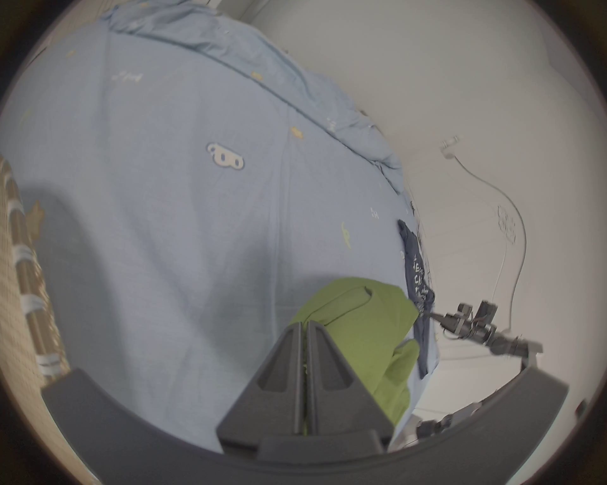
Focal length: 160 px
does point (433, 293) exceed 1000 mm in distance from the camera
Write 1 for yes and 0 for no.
0
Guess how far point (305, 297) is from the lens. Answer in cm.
19.9 cm
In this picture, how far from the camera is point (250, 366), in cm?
13.0 cm
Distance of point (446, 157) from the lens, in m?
0.830 m
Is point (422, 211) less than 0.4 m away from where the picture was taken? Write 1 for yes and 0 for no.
0
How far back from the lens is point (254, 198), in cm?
19.1 cm
